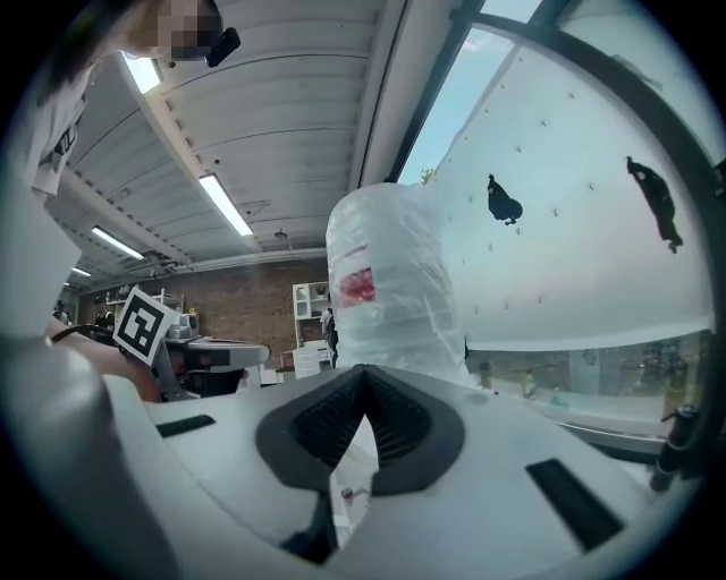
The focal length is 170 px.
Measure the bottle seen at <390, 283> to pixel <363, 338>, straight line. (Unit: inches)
It's about 3.9 inches.
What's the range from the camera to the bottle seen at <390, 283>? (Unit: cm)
26.6 centimeters, roughly.
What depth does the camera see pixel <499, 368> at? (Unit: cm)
Looks like 80.9 centimeters.
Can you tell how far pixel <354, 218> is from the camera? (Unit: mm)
Maybe 323 millimeters.
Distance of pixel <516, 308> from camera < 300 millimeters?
no
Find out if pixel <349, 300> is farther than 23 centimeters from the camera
yes
